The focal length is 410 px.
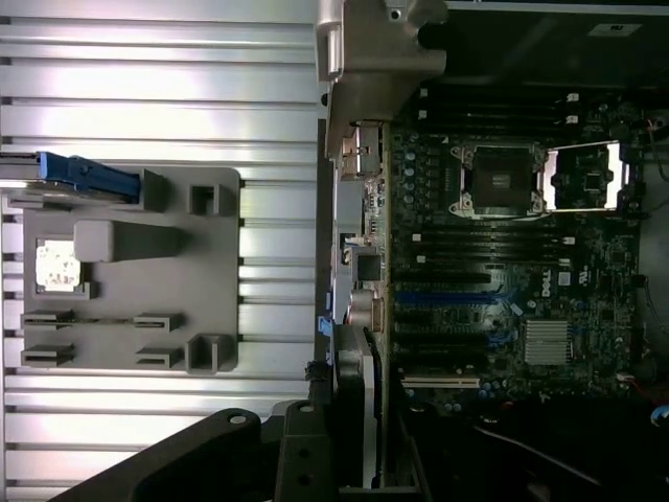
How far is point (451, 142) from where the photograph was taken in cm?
40.0

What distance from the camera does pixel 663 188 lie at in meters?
0.408

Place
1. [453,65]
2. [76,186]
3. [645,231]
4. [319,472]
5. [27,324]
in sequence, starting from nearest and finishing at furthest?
[319,472], [76,186], [453,65], [27,324], [645,231]

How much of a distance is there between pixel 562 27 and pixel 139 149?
38.8 centimetres

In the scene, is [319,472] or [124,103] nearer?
[319,472]

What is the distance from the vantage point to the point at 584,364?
411mm

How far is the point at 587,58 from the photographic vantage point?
0.338 metres

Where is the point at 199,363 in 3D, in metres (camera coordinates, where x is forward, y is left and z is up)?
(0.393, 0.129, -0.103)

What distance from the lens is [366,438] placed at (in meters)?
0.120

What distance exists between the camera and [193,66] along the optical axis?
0.415 m

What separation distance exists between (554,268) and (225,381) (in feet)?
1.161

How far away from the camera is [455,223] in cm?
40.3

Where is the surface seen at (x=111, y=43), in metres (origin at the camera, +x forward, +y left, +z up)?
(0.414, 0.226, 0.217)

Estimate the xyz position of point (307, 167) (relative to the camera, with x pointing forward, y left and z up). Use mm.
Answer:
(418, 26, 90)

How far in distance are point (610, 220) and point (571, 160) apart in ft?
0.236

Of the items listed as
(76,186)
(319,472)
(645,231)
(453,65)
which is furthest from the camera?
(645,231)

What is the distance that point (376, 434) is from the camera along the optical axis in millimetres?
120

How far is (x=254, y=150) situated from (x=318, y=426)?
14.23 inches

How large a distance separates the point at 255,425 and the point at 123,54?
1.460 ft

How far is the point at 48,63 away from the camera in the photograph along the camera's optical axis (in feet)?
1.365

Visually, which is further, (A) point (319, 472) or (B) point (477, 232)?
(B) point (477, 232)

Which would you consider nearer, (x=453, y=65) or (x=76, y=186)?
(x=76, y=186)

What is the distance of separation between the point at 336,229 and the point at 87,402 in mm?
356
